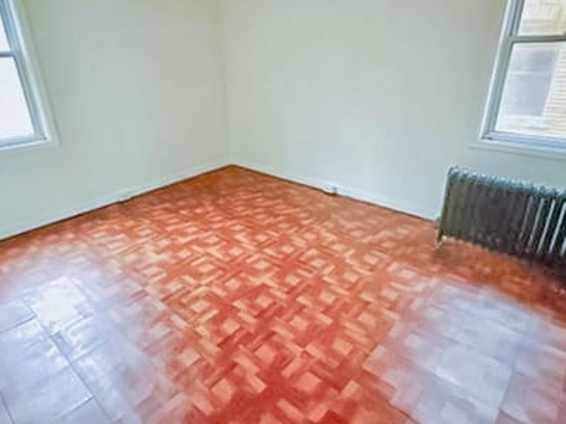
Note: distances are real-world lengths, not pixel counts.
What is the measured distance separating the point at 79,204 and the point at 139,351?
1.99 meters

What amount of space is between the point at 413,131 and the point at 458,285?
4.26 feet

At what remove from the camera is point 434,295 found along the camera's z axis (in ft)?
7.31

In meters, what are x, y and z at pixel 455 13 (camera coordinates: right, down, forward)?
(1.20, -1.40, 2.51)

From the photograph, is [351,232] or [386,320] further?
[351,232]

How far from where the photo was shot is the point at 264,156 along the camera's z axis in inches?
164

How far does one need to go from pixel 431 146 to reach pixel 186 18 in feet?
8.73

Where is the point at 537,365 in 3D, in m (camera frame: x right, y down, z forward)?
(1.19, 0.72, 1.77)

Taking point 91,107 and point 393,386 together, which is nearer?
point 393,386

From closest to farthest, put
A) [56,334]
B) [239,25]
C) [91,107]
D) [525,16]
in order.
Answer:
[56,334], [525,16], [91,107], [239,25]

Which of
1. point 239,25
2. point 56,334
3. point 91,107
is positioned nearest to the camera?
point 56,334

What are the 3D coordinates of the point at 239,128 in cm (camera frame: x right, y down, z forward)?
(-53, -101, 426)

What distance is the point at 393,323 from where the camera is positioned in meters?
2.00

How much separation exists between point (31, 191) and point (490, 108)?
3.63m

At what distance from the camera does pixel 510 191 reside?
2395 millimetres

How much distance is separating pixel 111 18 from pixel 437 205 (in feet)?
10.5

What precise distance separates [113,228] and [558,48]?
11.3 feet

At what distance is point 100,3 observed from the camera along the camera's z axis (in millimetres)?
2898

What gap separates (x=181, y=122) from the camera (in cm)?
385

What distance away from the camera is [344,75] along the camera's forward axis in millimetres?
3185

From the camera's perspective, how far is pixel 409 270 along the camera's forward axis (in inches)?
96.8

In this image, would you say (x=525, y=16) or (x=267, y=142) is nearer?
(x=525, y=16)

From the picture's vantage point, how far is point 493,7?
2.37m
